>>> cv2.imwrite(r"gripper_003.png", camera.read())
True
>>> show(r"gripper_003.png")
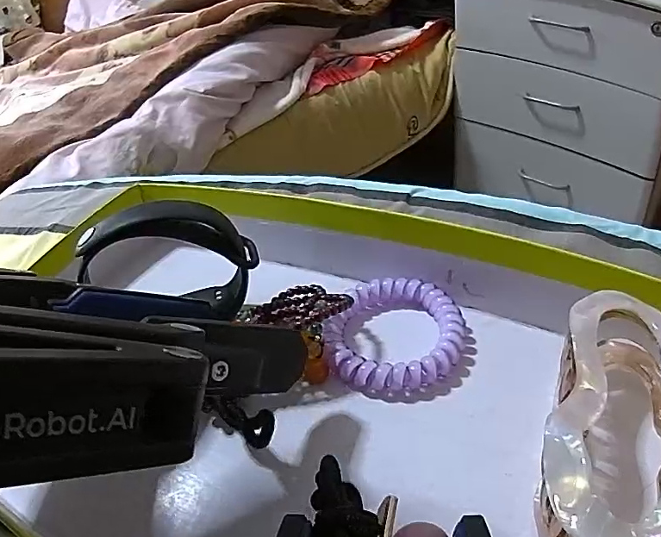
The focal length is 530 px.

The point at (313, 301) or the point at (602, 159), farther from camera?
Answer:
the point at (602, 159)
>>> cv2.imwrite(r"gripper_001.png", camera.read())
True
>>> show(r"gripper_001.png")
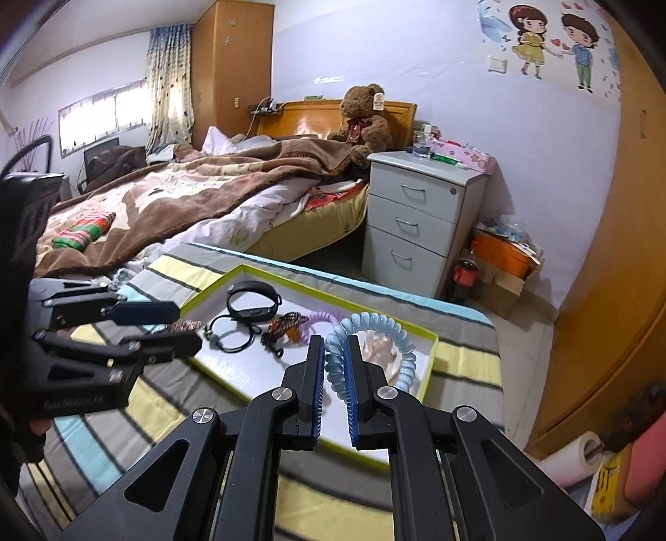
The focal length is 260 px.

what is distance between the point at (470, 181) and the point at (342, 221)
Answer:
518 millimetres
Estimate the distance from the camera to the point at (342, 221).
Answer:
1004 millimetres
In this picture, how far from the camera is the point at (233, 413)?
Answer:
72 millimetres
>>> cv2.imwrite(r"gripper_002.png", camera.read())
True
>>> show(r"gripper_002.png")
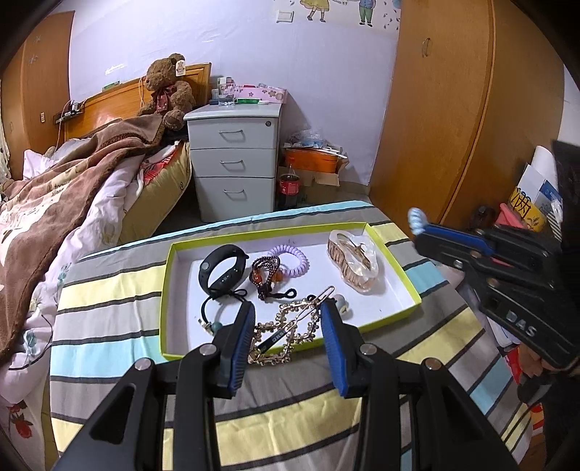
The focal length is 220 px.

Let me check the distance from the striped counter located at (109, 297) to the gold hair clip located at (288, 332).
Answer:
253 millimetres
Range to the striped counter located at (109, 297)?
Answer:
220 millimetres
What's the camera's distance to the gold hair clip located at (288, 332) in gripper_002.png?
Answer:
125 millimetres
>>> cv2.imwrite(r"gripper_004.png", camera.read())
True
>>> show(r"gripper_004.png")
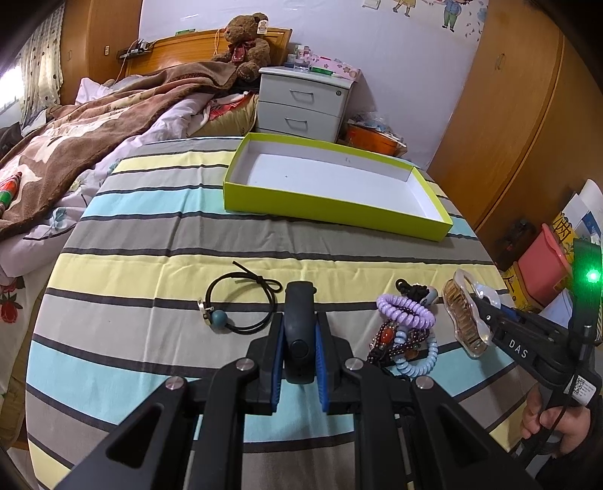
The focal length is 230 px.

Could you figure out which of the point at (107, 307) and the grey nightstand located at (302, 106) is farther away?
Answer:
the grey nightstand located at (302, 106)
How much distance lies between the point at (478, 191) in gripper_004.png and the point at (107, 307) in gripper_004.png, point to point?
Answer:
1031 millimetres
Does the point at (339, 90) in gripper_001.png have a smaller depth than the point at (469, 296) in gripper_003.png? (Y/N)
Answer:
N
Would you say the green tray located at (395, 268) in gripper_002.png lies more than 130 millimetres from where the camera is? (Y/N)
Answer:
Y
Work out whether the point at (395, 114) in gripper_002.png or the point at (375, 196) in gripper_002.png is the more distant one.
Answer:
the point at (375, 196) in gripper_002.png
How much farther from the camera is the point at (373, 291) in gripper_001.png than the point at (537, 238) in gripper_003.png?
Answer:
134 millimetres
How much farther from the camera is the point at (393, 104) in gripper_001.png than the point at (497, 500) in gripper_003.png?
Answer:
958 millimetres
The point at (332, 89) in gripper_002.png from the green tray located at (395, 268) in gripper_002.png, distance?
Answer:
1225 millimetres
